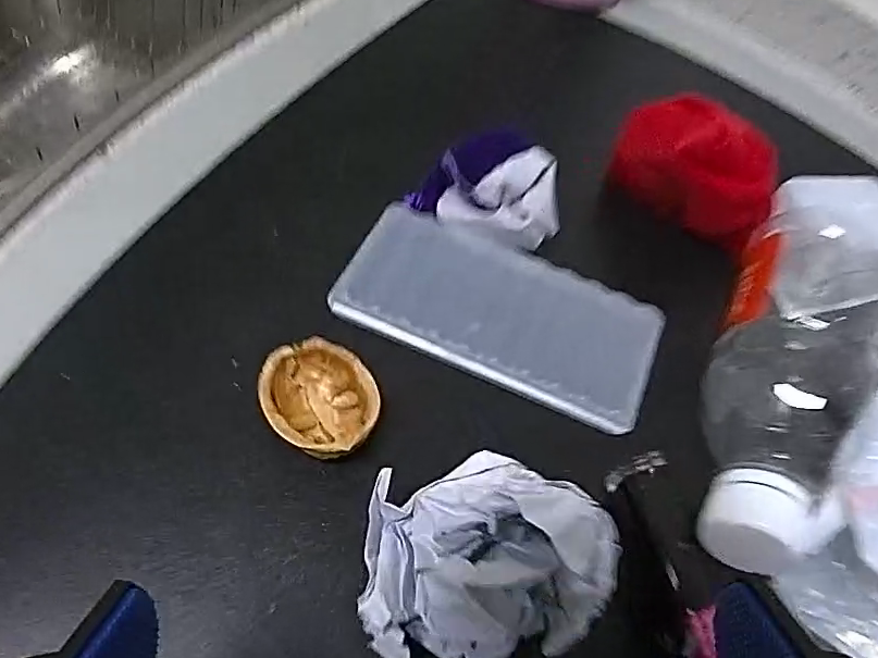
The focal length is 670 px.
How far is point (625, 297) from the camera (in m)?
0.243
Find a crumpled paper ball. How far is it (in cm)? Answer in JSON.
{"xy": [485, 559], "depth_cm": 15.0}
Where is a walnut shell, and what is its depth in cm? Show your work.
Pixel: (319, 407)
Edges: (261, 367), (376, 425)
Apparent size = sqrt((376 - 261)**2 + (425 - 367)**2) = 129 px
True size ~ 3.8 cm
Distance = focal length * true size / apparent size = 670 * 3.8 / 129 = 19.7 cm
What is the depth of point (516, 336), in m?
0.219
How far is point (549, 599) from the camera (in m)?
0.158
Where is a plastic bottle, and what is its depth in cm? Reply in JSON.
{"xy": [790, 390], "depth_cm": 18.1}
